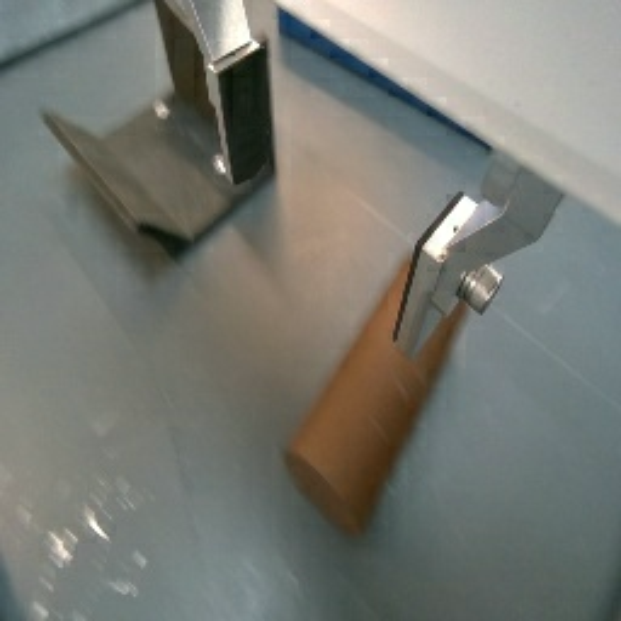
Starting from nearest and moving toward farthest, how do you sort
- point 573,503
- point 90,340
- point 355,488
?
point 355,488
point 573,503
point 90,340

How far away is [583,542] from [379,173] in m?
0.20

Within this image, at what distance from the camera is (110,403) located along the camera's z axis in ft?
0.65

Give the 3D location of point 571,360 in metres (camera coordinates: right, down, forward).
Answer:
(0.146, 0.020, 0.204)

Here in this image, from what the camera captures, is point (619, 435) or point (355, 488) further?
point (619, 435)

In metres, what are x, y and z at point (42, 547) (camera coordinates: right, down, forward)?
(-0.117, 0.079, 0.167)

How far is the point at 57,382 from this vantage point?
8.04 inches

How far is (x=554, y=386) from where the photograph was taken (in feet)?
0.65

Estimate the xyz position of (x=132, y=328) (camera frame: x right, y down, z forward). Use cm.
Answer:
(-9.9, 0.8, 21.9)

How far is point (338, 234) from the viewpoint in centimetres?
25.0

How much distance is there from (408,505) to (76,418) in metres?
0.17

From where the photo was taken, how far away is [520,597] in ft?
0.51

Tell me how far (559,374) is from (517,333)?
0.03 metres

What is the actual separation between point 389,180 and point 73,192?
0.749ft

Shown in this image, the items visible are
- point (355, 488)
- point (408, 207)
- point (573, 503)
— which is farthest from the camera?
point (408, 207)

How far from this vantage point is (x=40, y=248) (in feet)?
0.81

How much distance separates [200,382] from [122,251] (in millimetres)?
96

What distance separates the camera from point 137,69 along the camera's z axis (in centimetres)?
34.6

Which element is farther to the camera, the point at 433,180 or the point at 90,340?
the point at 433,180

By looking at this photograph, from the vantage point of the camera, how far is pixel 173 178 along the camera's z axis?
0.27 meters

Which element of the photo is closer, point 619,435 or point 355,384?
point 355,384

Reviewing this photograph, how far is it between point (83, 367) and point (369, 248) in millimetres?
176

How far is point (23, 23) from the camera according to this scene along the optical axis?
353 mm
